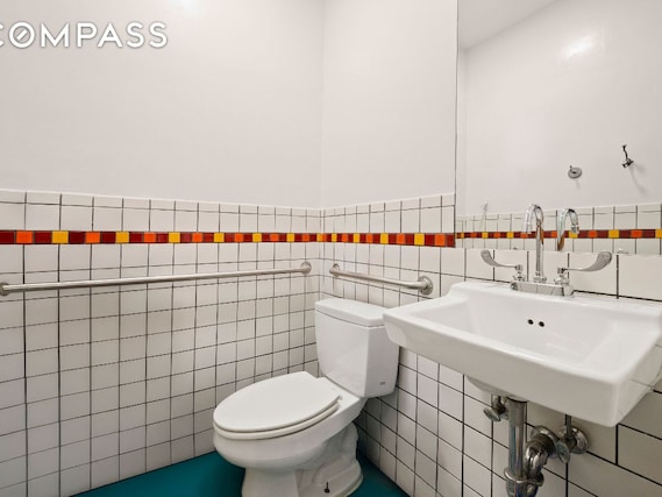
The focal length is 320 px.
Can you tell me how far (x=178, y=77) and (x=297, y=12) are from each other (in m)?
0.81

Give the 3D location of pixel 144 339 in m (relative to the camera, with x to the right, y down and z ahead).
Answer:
(-0.83, 0.40, 1.41)

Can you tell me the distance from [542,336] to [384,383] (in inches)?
26.6

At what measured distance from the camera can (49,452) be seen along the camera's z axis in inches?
49.1

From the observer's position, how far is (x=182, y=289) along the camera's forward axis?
4.88 ft

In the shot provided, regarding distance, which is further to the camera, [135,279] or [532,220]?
[135,279]

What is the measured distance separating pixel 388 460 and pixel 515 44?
1739 millimetres

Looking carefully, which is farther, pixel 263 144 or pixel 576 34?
pixel 263 144

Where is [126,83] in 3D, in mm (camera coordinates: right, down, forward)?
(-876, -706, 1364)

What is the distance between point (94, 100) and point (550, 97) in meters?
1.68

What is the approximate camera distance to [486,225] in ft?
3.76

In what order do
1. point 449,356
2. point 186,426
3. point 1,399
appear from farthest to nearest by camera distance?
point 186,426
point 1,399
point 449,356

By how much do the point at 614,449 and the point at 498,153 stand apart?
916mm

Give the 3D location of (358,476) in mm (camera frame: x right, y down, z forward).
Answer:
(122, 998, 1397)

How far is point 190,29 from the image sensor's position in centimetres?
150

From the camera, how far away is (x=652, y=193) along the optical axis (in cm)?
79

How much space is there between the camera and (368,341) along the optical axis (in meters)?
1.28

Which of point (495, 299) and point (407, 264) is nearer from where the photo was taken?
point (495, 299)

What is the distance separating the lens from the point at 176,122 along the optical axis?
1472 mm

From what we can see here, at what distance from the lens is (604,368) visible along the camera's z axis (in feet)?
1.79

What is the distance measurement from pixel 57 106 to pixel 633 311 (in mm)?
1948

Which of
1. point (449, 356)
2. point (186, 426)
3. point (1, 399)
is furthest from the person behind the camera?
point (186, 426)

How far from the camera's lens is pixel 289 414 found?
3.71ft
